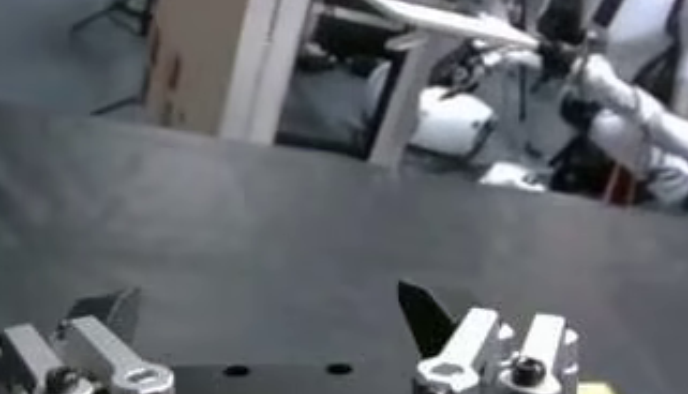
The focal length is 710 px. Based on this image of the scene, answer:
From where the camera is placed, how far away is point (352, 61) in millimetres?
4246

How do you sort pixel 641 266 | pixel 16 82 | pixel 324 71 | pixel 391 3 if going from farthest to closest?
pixel 324 71
pixel 16 82
pixel 391 3
pixel 641 266

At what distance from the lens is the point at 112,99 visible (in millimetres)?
2639

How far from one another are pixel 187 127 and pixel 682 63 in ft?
4.42

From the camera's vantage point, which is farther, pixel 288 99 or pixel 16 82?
pixel 288 99

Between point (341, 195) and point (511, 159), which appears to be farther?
point (511, 159)

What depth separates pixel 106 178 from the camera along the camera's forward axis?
49.8 centimetres

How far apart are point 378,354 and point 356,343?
0.01 meters

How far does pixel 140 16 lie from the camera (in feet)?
12.27

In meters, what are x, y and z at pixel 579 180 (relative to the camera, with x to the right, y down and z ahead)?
(0.756, -0.060, 2.426)

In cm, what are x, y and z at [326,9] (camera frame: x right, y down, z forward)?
(-11.2, -114.9, 425.8)

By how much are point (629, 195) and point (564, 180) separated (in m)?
0.20

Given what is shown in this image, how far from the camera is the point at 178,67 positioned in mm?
1555

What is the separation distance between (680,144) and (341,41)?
8.471 ft

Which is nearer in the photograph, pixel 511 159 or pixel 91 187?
pixel 91 187

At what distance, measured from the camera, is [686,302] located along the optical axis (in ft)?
2.08

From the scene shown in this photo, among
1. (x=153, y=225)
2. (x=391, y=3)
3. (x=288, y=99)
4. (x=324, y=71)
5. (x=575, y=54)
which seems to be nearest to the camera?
(x=153, y=225)

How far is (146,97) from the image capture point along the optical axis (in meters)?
1.83

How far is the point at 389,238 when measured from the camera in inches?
22.15

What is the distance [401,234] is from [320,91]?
9.969ft

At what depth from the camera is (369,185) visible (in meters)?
0.64

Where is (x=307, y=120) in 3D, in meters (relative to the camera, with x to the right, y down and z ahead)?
(-0.167, -0.336, 3.078)

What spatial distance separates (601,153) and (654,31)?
17.56 inches
